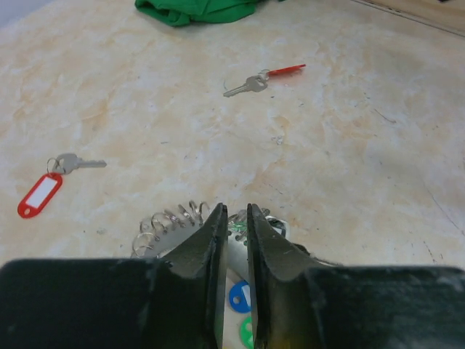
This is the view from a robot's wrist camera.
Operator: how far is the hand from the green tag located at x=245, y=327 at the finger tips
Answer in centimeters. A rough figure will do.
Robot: ~11 cm
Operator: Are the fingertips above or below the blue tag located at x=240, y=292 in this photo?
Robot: above
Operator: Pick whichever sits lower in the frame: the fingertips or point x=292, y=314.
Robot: point x=292, y=314
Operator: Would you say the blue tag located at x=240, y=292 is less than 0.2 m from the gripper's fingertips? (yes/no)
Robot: yes
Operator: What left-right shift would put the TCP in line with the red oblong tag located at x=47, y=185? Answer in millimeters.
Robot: left: 182 mm
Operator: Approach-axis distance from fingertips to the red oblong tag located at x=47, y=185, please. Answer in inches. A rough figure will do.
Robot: ~3 in
